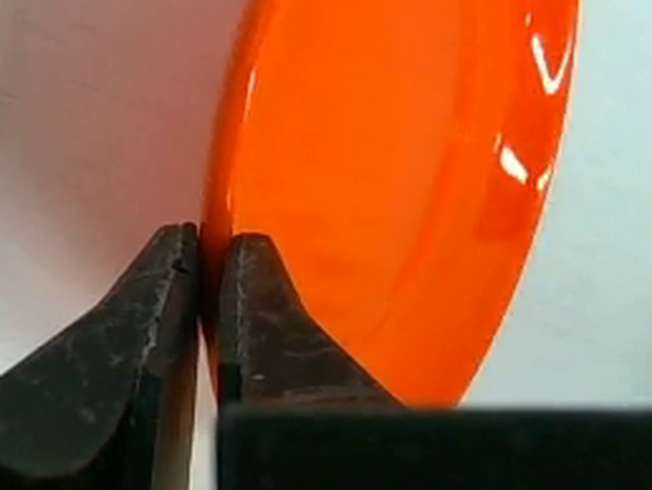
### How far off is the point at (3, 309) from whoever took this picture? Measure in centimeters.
about 20.1 centimetres

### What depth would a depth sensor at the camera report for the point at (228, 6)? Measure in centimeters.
about 21.9 centimetres

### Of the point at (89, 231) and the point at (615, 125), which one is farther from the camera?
the point at (615, 125)

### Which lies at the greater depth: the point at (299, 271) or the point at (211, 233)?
the point at (299, 271)

